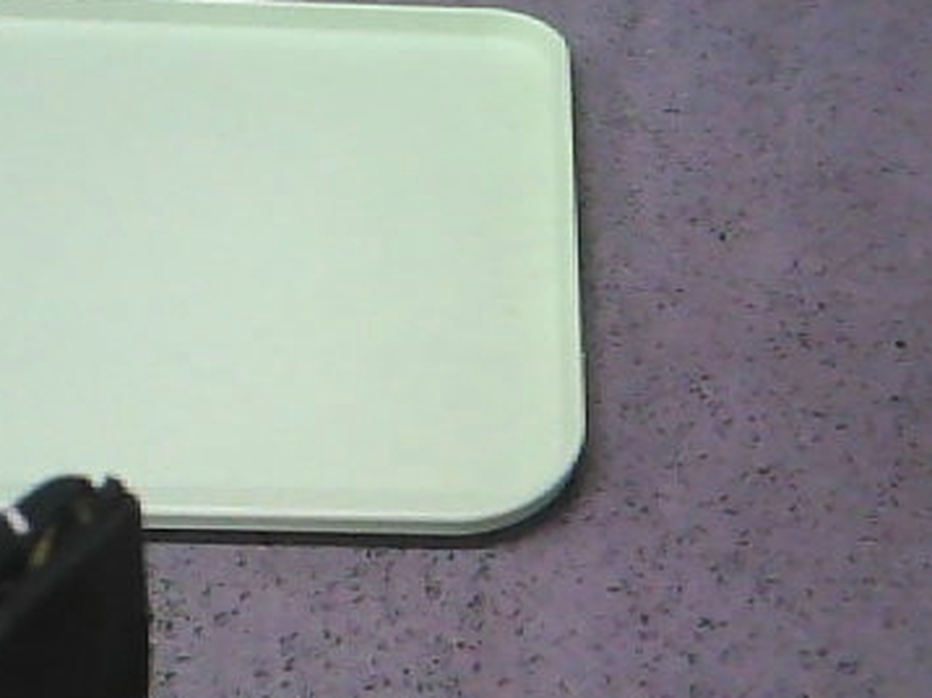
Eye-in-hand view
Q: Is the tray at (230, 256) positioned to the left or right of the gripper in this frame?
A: left
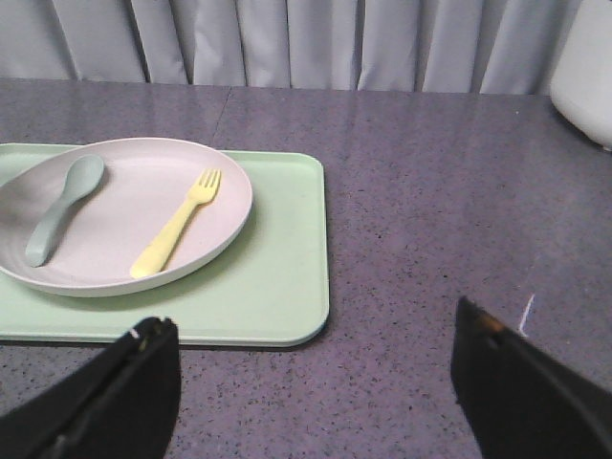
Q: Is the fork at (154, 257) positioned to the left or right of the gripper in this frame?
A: left
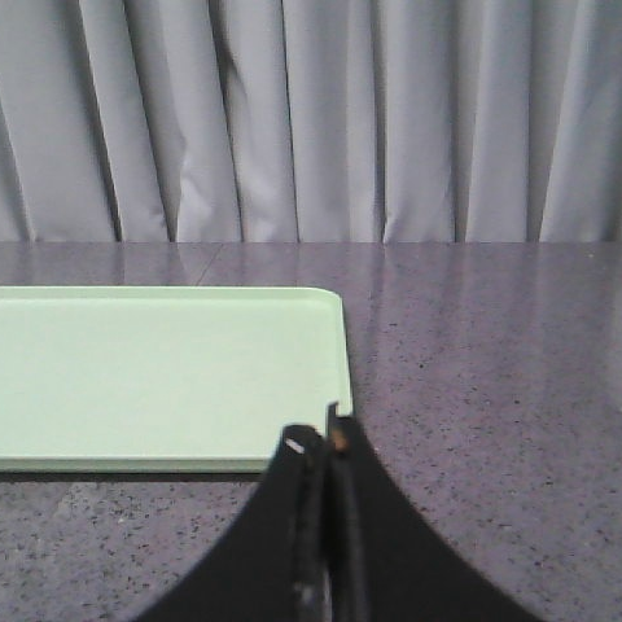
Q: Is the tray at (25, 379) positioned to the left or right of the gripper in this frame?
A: left
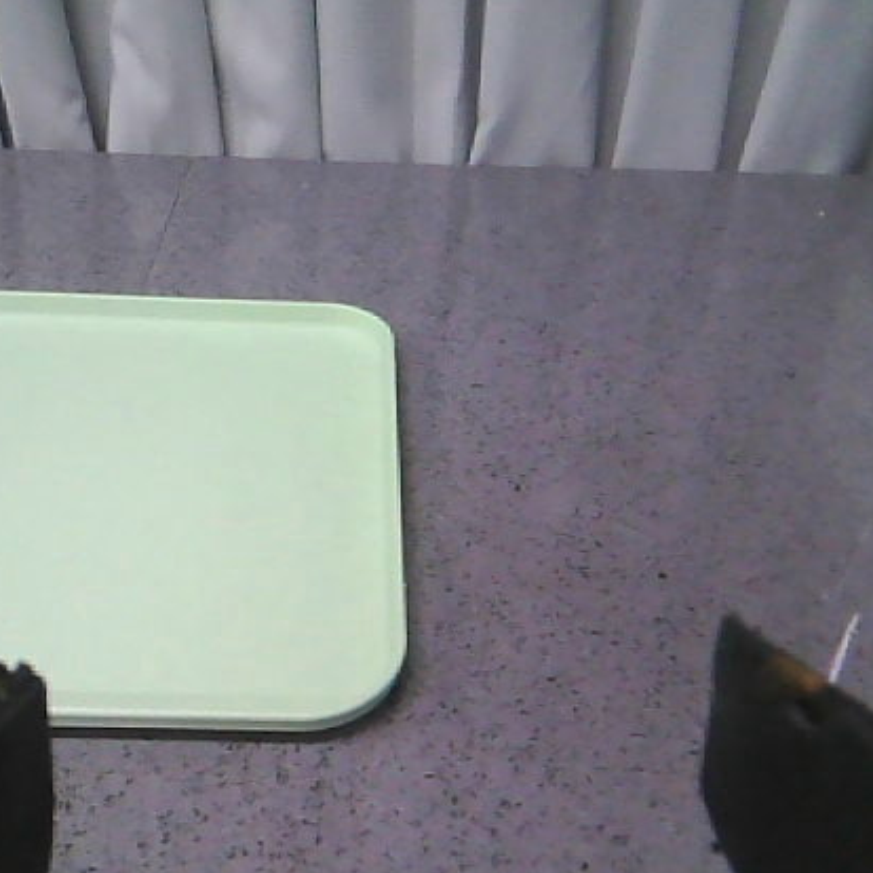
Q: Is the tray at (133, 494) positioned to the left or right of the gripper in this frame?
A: left
